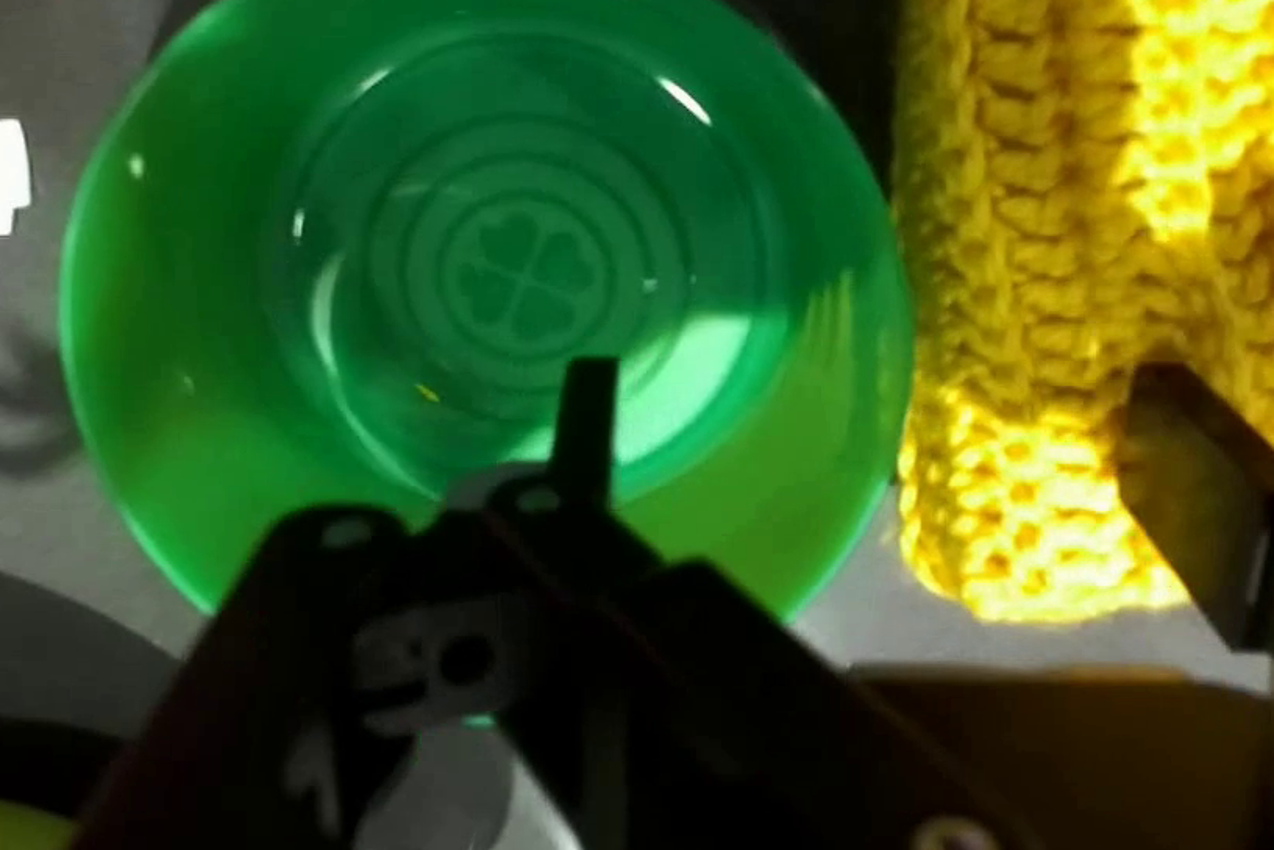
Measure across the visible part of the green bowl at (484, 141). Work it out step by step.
Physical span ≈ 11.8 cm
Edges: (60, 267), (903, 274)
Span in the image = √((903 − 60)² + (274 − 267)²) = 843 px
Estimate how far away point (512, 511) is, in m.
0.116
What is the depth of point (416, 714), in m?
0.114
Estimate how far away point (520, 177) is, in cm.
19.4
